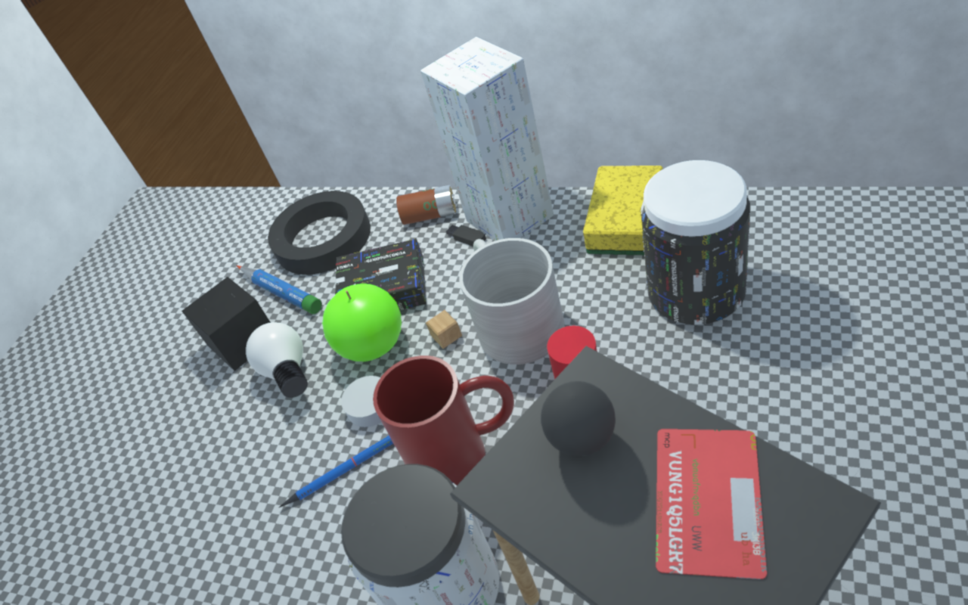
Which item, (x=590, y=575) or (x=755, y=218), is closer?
(x=590, y=575)

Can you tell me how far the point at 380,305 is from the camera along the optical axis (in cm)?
70.8

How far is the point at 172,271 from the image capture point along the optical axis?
0.906 metres

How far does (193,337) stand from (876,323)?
0.665 meters

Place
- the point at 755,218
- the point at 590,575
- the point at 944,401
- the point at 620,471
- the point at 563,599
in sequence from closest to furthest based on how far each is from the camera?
1. the point at 590,575
2. the point at 620,471
3. the point at 563,599
4. the point at 944,401
5. the point at 755,218

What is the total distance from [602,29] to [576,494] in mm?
750

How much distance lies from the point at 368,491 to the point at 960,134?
914 millimetres

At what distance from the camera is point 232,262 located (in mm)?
895

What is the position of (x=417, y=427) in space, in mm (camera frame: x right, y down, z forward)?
(-48, 91, 559)

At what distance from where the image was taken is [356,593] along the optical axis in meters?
0.589

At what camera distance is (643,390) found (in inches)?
18.59

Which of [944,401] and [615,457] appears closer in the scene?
[615,457]

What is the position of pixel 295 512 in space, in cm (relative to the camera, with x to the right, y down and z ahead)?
(-15.9, 17.7, 64.9)

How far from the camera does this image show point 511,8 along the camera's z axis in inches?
40.23

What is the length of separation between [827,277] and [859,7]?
0.411 meters

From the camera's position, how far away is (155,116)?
2.493 meters

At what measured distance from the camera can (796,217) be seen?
0.753 m
